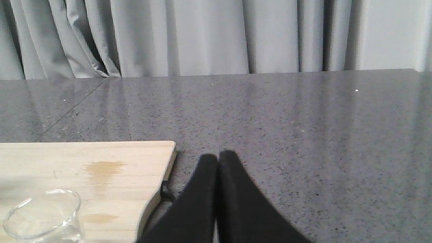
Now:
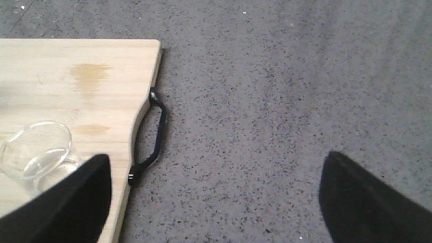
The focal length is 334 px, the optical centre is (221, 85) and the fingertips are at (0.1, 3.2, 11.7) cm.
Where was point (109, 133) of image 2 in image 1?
[117, 222]
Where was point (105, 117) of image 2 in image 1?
[115, 207]
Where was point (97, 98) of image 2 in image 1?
[109, 190]
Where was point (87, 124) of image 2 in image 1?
[95, 213]
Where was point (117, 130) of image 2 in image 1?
[125, 219]
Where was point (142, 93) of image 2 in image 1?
[154, 185]
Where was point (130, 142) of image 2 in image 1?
[137, 231]
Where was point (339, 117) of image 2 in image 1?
[361, 211]
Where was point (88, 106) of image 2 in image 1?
[99, 197]
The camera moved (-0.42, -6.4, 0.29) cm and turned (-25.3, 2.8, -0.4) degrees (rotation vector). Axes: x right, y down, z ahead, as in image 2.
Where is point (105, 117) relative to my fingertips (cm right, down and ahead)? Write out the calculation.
Same point in image 1: (115, 207)
Lens distortion: small
With the camera's turn undone = (115, 207) rotated by (25.3, -2.8, 0.4) degrees = (103, 54)
Disparity in y = 54 − 117 = -63 px
Pixels from centre = 54 − 85 = -31 px
Depth = (focal length × move down − pixels from centre × move ahead) ÷ disparity = (334 × (-6.4) − (-31) × 0.29) ÷ (-63) = (-2137.6 − (-8.99)) ÷ (-63) = -2128.61 ÷ (-63) = 33.8 cm
Right of the camera = (x − centre x) × depth ÷ focal length = (105 − 221) × 33.8 ÷ 334 = -11.7 cm
Down from the camera = (y − centre y) × depth ÷ focal length = (117 − 85) × 33.8 ÷ 334 = 3.2 cm
From the fingertips = (right, down, depth) − fingertips = (-11.7, 3.2, 33.8) − (0.1, 3.2, 11.7) = (-11.8, 0.0, 22.1) cm
Between the fingers? no
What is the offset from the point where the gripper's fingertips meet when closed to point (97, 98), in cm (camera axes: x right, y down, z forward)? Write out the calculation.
Same point in image 1: (109, 190)
Lens distortion: small
With the camera's turn undone = (109, 190) rotated by (25.3, -2.8, 0.4) degrees = (95, 39)
Disparity in y = 39 − 98 = -59 px
Pixels from centre = 39 − 85 = -46 px
Depth = (focal length × move down − pixels from centre × move ahead) ÷ disparity = (334 × (-6.4) − (-46) × 0.29) ÷ (-59) = (-2137.6 − (-13.34)) ÷ (-59) = -2124.26 ÷ (-59) = 36.0 cm
Right of the camera = (x − centre x) × depth ÷ focal length = (97 − 221) × 36.0 ÷ 334 = -13.4 cm
Down from the camera = (y − centre y) × depth ÷ focal length = (98 − 85) × 36.0 ÷ 334 = 1.4 cm
From the fingertips = (right, down, depth) − fingertips = (-13.4, 1.4, 36.0) − (0.1, 3.2, 11.7) = (-13.5, -1.8, 24.3) cm
Between the fingers? no
